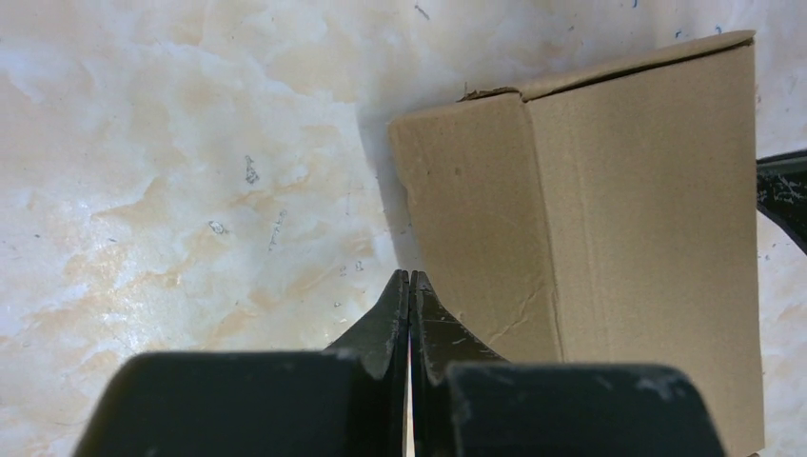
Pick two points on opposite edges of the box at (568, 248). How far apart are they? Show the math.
True span ≈ 12.5 cm
Opposite edges: (422, 252), (755, 243)
Span in pixels = sqrt((755 - 422)^2 + (252 - 243)^2) = 333 px
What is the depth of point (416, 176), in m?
0.145
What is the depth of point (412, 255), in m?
0.180
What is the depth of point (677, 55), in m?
0.131
